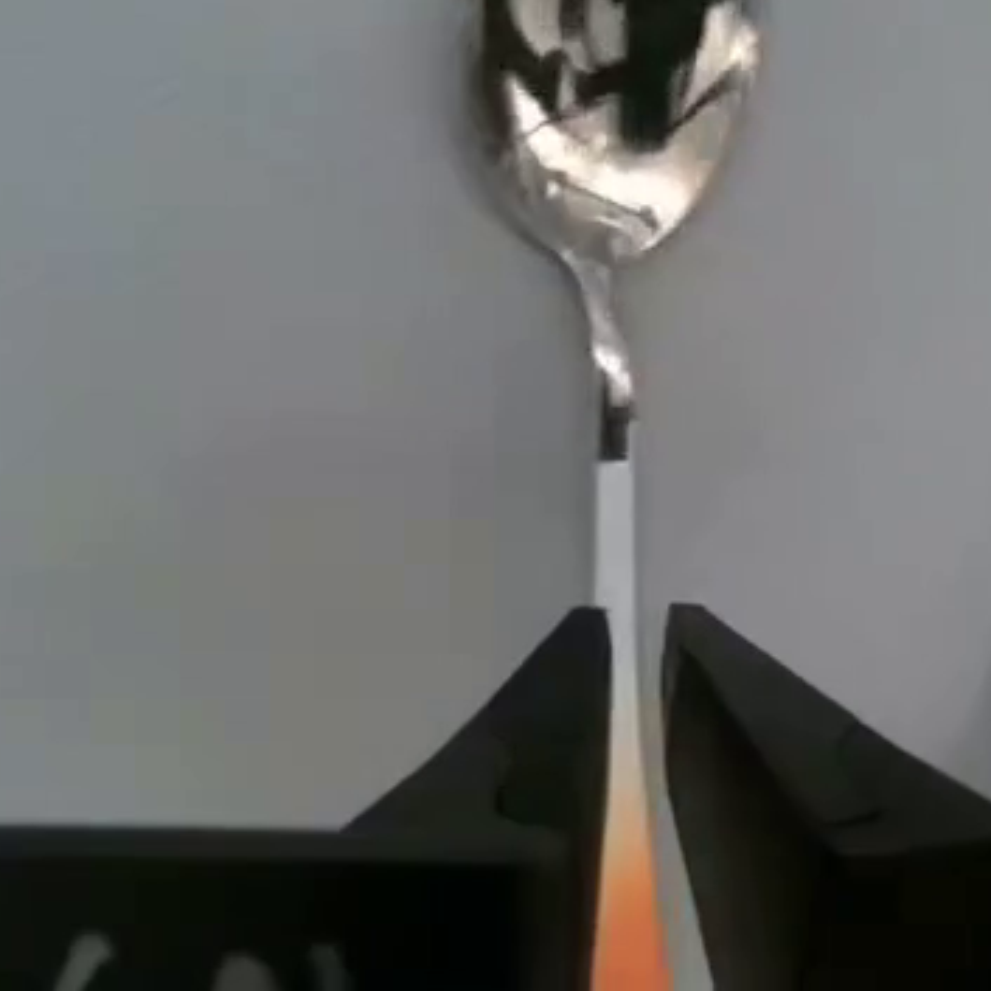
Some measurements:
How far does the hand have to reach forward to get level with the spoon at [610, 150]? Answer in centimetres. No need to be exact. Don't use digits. two centimetres
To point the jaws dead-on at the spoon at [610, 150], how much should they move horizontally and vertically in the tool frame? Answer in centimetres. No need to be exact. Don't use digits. left zero centimetres, up six centimetres
